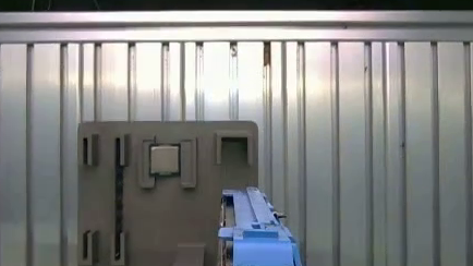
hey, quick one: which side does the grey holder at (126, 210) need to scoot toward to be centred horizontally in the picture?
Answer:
right
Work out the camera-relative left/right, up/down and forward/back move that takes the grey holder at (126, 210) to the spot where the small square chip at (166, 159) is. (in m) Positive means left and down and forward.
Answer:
(-0.046, -0.059, -0.007)
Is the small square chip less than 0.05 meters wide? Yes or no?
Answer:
Yes.
